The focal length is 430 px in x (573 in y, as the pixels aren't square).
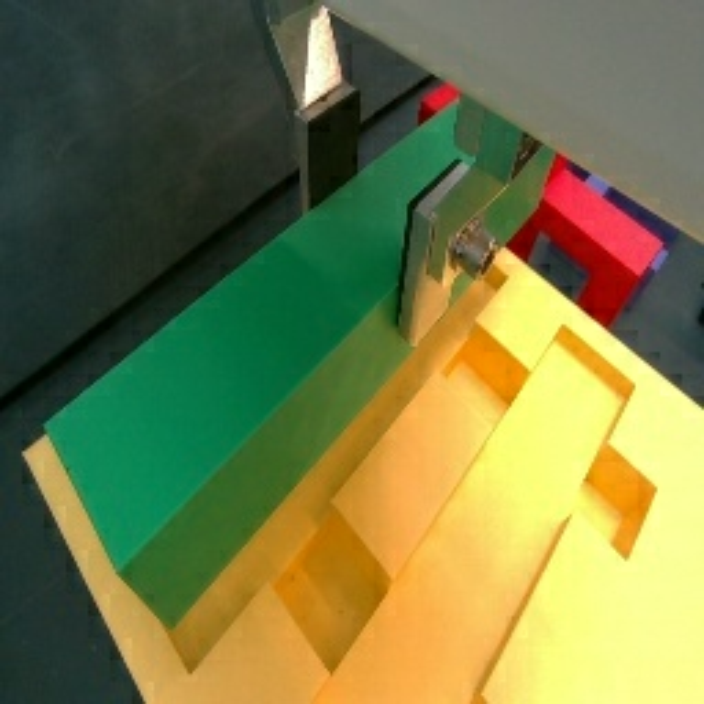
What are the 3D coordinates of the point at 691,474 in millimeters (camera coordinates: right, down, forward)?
(152, 39, 186)

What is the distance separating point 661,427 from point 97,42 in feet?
1.114

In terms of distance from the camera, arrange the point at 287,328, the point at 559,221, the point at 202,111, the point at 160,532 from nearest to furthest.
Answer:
the point at 160,532 → the point at 287,328 → the point at 559,221 → the point at 202,111

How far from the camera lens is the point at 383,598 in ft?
0.580

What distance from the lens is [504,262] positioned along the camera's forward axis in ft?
0.781

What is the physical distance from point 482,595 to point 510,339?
3.67 inches

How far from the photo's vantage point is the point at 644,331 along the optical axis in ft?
0.963

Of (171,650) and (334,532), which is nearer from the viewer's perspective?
(171,650)

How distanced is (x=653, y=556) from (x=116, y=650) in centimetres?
22.8

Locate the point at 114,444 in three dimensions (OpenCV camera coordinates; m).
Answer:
(-0.052, 0.015, 0.097)

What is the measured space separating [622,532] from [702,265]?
0.231 m

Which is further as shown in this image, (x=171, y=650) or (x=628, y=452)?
(x=628, y=452)

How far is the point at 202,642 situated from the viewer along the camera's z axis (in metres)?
0.156

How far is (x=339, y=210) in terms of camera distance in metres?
0.138

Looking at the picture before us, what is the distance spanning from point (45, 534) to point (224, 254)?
163 mm

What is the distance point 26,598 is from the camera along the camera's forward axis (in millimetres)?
198

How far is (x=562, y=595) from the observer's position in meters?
0.161

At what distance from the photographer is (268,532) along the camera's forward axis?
0.575 ft

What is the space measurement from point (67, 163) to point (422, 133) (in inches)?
8.27

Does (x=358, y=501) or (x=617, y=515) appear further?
(x=617, y=515)

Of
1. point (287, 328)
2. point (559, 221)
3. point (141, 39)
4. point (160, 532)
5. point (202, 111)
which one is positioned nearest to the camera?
point (160, 532)

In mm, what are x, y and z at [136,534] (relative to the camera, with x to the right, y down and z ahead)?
(-43, 28, 88)

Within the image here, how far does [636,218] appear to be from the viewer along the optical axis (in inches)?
13.02
